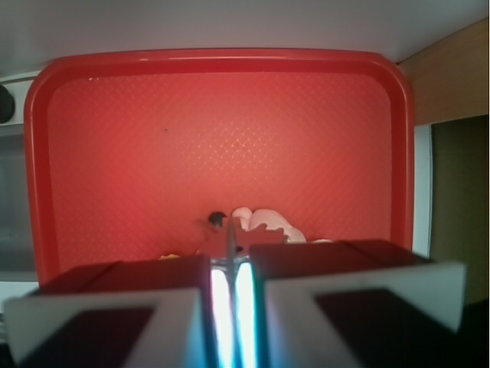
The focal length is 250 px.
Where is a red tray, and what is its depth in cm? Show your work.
Location: (147, 141)
Edges: (28, 172), (412, 136)
Size in pixels = sqrt((412 - 28)^2 + (172 - 136)^2) = 386 px
Actual size ≈ 40.1 cm
Depth = focal length * actual size / size in pixels = 250 * 40.1 / 386 = 26.0 cm
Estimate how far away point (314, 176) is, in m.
0.27
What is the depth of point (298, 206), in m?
0.27
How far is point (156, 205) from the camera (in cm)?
26.5
